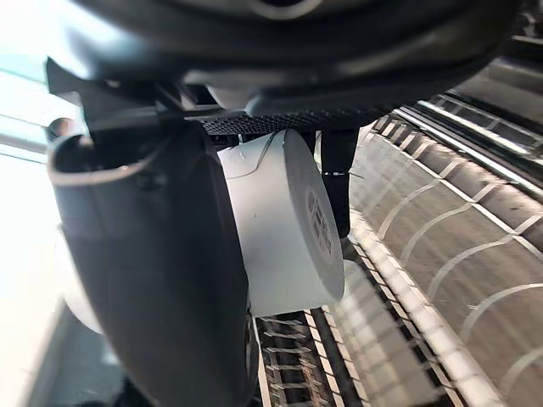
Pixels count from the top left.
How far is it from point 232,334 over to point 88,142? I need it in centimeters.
5.1 centimeters

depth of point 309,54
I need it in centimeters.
4.4 centimeters

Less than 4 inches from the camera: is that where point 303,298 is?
yes

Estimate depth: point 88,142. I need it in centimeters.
4.6 centimeters

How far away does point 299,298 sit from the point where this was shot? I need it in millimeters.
85 millimeters

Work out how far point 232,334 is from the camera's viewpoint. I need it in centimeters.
6.2 centimeters

